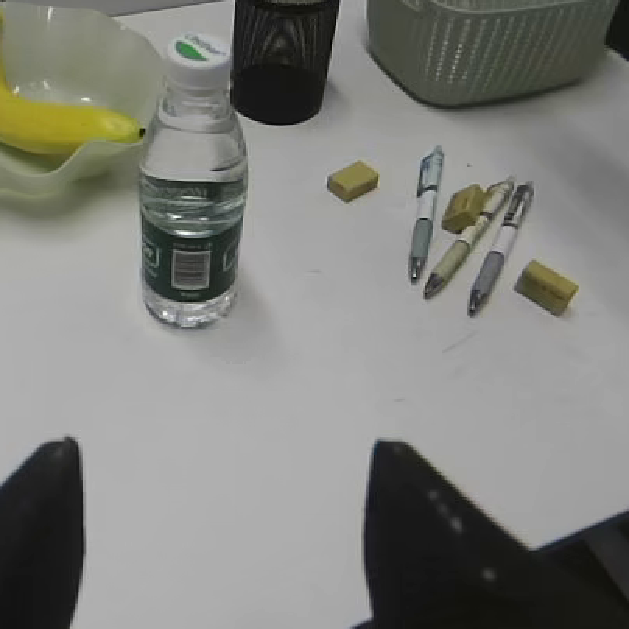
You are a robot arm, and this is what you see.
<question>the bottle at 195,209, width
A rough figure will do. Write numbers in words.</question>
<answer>Five centimetres.</answer>
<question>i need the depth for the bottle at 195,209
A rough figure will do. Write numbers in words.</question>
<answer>Thirty-eight centimetres.</answer>
